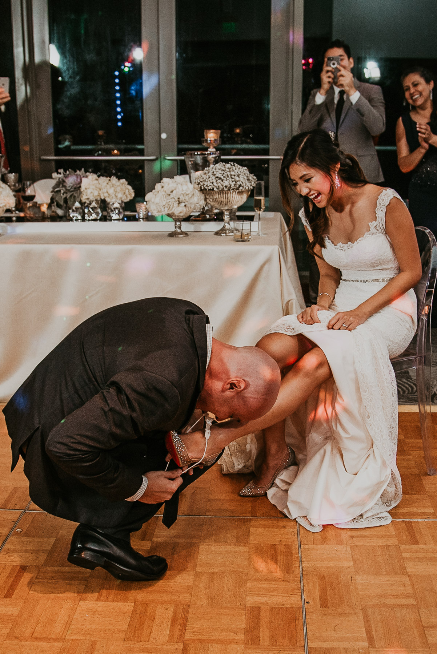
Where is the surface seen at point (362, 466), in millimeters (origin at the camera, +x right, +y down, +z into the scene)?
(416, 403, 1741)

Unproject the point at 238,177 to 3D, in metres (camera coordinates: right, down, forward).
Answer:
(0.09, -0.64, 2.56)

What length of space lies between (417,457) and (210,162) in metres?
1.76

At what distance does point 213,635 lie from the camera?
134 cm

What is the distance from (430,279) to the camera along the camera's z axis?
194 cm

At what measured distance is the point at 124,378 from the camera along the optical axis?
46.4 inches

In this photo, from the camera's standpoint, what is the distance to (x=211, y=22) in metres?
4.60

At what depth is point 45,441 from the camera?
1352 millimetres

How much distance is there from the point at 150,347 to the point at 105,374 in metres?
0.14

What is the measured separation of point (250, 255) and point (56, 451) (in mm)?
1382

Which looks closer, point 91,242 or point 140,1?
point 91,242

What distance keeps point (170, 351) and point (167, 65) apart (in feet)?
13.2

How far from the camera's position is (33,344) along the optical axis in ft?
8.25

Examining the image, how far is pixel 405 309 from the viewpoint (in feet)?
6.44

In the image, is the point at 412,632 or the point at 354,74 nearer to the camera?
the point at 412,632

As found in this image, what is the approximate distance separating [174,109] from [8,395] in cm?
299

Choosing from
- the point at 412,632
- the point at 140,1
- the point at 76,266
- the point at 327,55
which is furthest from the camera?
the point at 140,1

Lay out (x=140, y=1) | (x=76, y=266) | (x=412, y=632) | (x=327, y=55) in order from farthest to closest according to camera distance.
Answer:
(x=140, y=1), (x=327, y=55), (x=76, y=266), (x=412, y=632)

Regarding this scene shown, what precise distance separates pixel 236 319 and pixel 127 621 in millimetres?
1332

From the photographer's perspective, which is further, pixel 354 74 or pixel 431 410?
pixel 354 74

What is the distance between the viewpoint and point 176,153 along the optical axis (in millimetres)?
4801

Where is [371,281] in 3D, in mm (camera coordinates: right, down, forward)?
(518, -154, 2043)

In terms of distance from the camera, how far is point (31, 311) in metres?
2.47
